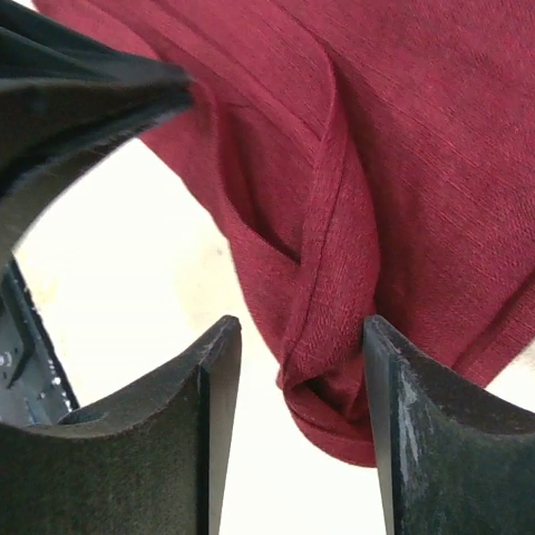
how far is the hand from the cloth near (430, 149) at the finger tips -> About 3 inches
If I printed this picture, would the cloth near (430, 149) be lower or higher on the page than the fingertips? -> Higher
